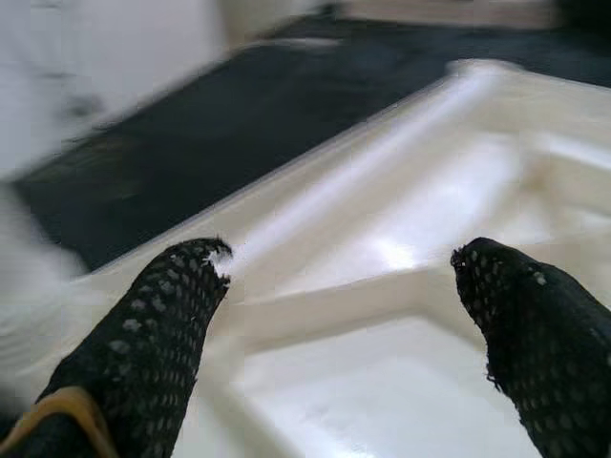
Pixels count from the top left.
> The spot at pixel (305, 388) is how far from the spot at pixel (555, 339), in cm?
It comes to 12.2 centimeters.
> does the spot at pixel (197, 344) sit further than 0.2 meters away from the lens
no
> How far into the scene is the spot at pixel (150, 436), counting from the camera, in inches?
It's roughly 2.4 inches from the lens.
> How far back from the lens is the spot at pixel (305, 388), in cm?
That's 16.7 centimeters.
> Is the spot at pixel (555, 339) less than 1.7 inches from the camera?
no
